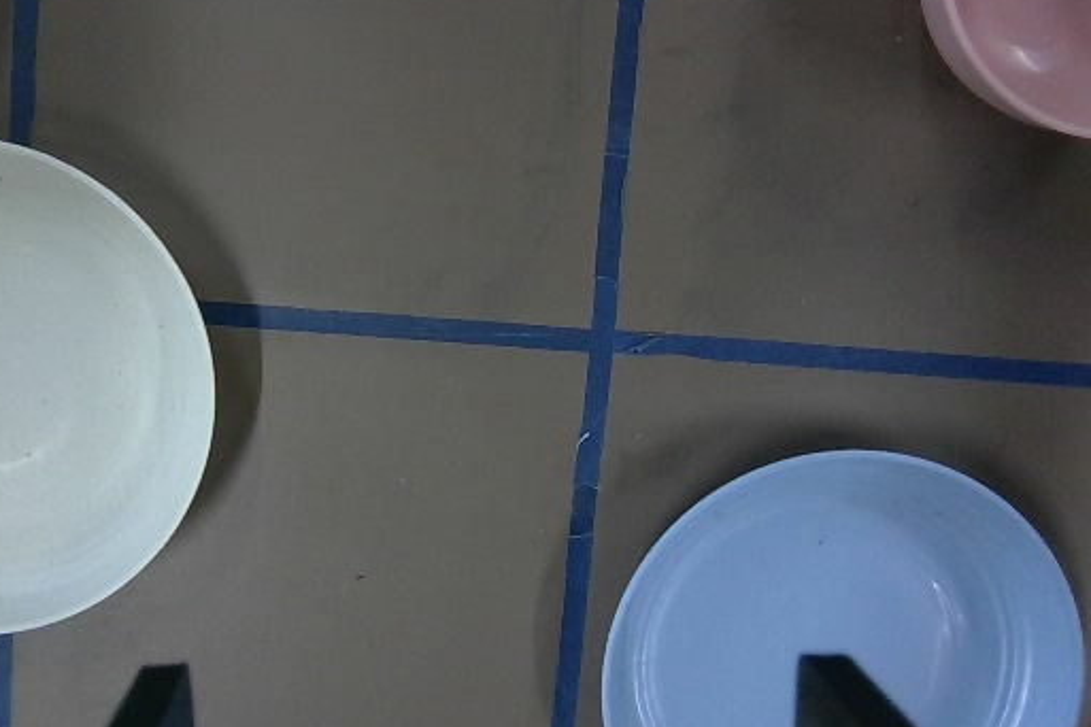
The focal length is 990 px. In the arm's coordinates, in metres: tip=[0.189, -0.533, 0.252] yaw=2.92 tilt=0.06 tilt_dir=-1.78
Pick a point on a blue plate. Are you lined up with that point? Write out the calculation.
Blue plate: at (875, 558)
Going straight down, the gripper lands at: (446, 430)
Gap right in the picture ~ 0.184 m
Gap up in the picture ~ -0.060 m
Picture right, in the arm's axes = (cos(yaw), sin(yaw)) = (cos(2.92), sin(2.92)) = (-0.976, 0.220)
Picture up, in the arm's axes = (-sin(yaw), cos(yaw)) = (-0.220, -0.976)
Move = gap right * picture right + gap up * picture up = 0.184 * (-0.976, 0.220) + (-0.060) * (-0.220, -0.976) = (-0.166, 0.099) m
New position = tip + move = (0.189, -0.533) + (-0.166, 0.099) = (0.023, -0.434) m
Length of the move = sqrt((-0.166)**2 + 0.099**2) = 0.193 m
Lined up (within 0.02 m)? 0.193 >= 0.02, so no
